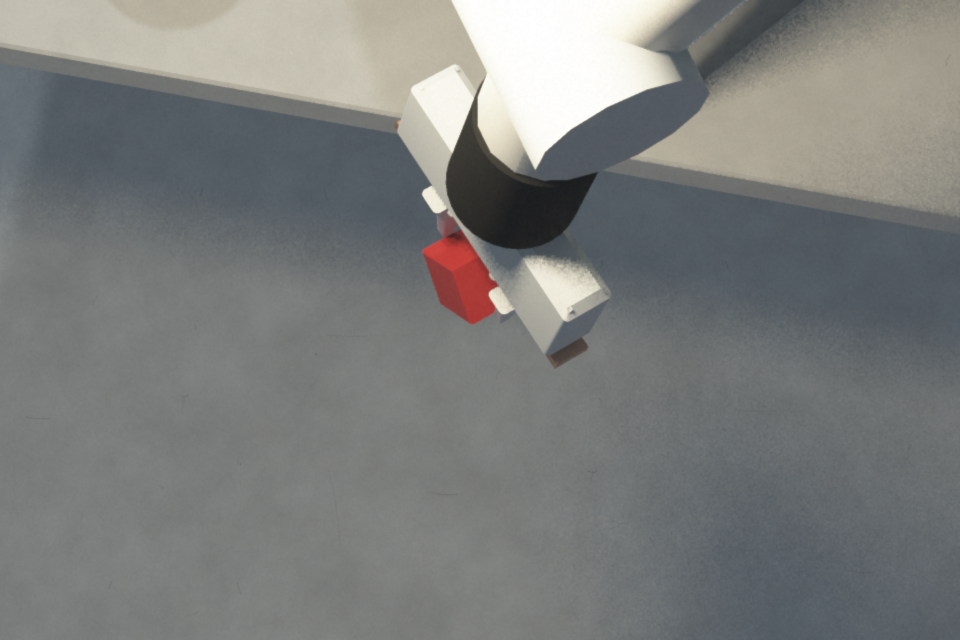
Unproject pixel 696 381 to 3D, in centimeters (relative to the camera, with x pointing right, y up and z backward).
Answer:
(16.2, -4.6, -220.1)

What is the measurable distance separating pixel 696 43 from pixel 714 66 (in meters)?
0.062

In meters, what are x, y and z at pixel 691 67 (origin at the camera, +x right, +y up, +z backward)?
(0.078, 0.093, -1.090)

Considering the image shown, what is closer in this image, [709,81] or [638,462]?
[709,81]

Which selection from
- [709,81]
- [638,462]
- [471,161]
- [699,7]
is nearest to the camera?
[699,7]

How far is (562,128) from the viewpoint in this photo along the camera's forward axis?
107.7cm

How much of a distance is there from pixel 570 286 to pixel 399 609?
0.951 meters

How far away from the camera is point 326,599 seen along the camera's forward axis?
216.0cm

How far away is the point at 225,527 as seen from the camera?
2176mm

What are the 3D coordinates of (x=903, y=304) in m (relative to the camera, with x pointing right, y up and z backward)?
(0.318, 0.012, -2.214)

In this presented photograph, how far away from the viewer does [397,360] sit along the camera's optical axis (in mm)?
2209

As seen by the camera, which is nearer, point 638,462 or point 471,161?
point 471,161

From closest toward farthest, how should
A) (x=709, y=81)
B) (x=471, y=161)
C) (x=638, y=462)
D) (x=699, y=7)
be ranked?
(x=699, y=7), (x=471, y=161), (x=709, y=81), (x=638, y=462)

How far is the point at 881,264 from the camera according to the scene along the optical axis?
2.223 m

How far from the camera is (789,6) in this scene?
1550 millimetres

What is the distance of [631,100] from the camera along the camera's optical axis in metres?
1.075

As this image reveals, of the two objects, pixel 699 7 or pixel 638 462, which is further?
pixel 638 462

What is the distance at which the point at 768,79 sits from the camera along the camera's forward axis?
1549mm

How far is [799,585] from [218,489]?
0.434m

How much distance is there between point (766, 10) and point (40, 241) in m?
0.870

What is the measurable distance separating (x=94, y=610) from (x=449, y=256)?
90.2 centimetres

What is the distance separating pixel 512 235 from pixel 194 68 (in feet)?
1.263

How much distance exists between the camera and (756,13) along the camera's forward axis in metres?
1.516
